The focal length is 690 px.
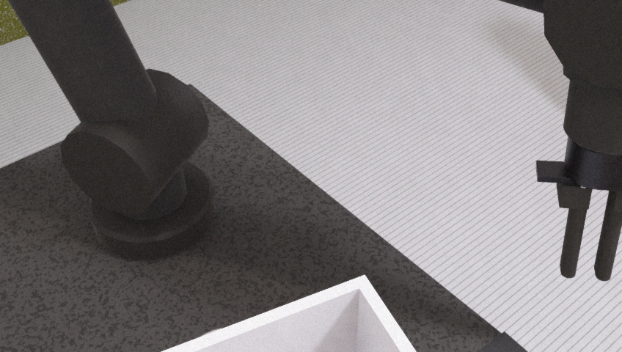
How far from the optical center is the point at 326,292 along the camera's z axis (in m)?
0.512

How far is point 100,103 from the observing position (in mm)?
666

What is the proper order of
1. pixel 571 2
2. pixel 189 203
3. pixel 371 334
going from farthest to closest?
pixel 189 203 → pixel 371 334 → pixel 571 2

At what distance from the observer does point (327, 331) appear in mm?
532

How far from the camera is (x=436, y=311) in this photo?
27.76 inches

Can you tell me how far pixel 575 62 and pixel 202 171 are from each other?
0.478m

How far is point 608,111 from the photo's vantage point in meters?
0.483

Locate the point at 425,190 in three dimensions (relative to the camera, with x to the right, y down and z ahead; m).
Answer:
(0.366, 0.046, 2.210)

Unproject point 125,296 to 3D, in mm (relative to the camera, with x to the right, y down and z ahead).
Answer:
(-195, 126, 727)

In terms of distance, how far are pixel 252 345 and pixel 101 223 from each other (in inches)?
12.82

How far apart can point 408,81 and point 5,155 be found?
4.846ft

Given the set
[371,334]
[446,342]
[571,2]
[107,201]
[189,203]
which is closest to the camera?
[571,2]

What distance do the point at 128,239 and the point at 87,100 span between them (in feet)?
0.531

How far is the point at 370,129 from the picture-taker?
8.026 feet

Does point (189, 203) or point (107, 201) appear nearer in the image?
point (107, 201)

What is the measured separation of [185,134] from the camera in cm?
72.6

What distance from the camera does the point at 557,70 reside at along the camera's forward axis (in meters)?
2.698

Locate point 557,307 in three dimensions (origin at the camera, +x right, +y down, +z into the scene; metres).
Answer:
(0.661, 0.353, 1.862)

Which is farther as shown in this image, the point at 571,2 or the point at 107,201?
the point at 107,201

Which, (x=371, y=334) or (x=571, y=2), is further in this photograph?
(x=371, y=334)

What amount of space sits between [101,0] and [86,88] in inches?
3.27

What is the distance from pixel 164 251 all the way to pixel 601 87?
478mm

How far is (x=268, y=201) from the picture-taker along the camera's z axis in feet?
2.719
